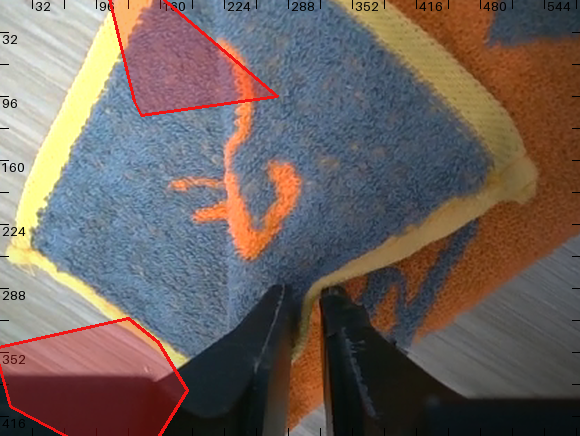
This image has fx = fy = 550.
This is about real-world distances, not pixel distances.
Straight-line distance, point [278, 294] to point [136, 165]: 2.4 inches.
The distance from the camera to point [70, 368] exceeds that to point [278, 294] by 3.0 inches.
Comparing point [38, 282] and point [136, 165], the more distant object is point [38, 282].
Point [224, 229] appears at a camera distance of 6.3 inches.
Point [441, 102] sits 4.7 inches from the camera.
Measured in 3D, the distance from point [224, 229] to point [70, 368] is 3.7 inches.
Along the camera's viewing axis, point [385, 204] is 5.3 inches out.
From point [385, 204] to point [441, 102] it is 1.1 inches.
